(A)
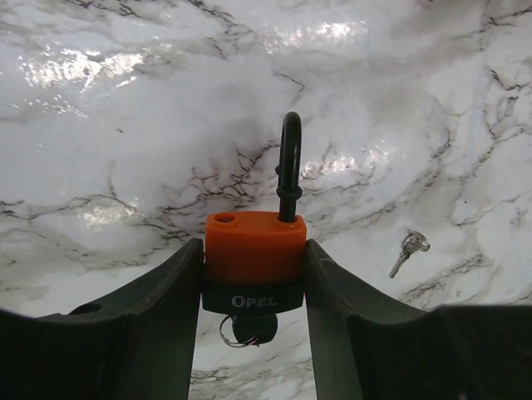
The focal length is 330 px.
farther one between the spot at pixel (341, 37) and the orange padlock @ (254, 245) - The spot at pixel (341, 37)
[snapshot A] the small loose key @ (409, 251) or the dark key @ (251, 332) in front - The dark key
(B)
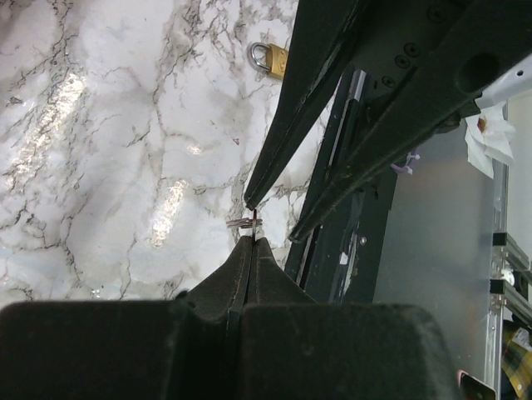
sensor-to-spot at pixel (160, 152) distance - 28.7 cm
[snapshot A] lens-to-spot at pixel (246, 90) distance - 16.1 cm
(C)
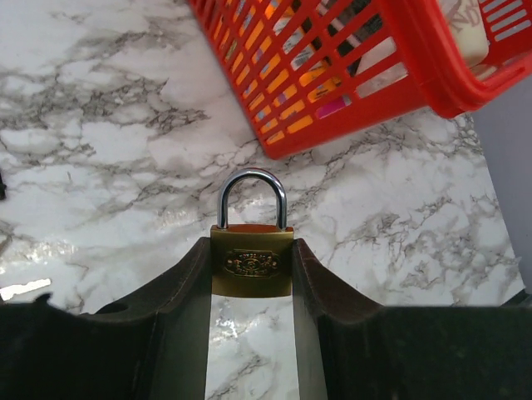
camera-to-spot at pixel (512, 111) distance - 61.2 cm
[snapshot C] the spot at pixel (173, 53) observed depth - 35.0 cm
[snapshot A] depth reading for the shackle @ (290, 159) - 12.8 cm
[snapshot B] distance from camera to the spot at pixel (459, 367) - 56.9 cm
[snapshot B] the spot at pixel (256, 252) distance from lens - 12.3 cm
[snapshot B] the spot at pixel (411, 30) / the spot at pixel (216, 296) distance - 10.8 cm
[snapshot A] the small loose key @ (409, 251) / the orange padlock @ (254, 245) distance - 13.8 cm
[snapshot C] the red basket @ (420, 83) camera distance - 17.7 cm
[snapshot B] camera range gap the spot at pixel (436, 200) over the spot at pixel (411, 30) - 47.7 cm
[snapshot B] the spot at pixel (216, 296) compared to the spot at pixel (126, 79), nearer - The spot at pixel (216, 296)
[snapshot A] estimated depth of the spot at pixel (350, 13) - 16.1 cm
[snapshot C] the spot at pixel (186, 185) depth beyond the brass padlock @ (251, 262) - 18.9 cm
